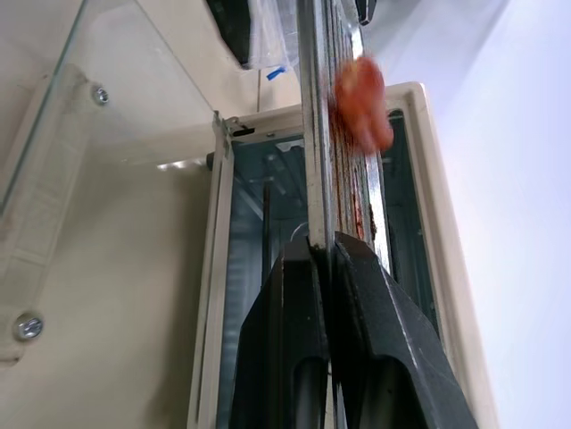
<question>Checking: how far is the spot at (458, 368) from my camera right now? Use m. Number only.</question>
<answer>0.193</answer>
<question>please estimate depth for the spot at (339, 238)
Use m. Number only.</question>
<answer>0.082</answer>
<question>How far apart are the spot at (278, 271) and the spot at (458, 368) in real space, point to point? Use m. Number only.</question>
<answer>0.173</answer>
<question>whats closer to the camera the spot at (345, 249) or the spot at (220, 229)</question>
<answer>spot at (345, 249)</answer>
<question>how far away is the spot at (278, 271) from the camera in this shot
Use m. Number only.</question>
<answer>0.071</answer>
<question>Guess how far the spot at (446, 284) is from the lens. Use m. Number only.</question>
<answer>0.206</answer>
